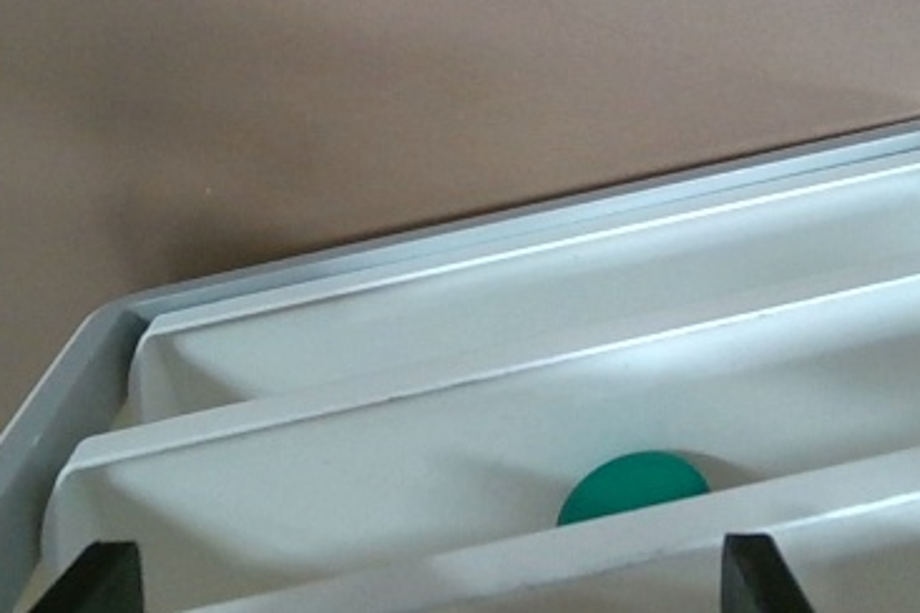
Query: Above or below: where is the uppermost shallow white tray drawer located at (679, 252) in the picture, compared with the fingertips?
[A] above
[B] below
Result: [A]
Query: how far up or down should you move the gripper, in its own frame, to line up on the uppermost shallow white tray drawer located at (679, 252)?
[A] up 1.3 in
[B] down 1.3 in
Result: [A]
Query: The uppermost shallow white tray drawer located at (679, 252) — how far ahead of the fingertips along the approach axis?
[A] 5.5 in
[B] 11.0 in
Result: [A]
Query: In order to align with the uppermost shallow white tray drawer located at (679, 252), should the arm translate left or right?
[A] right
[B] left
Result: [A]
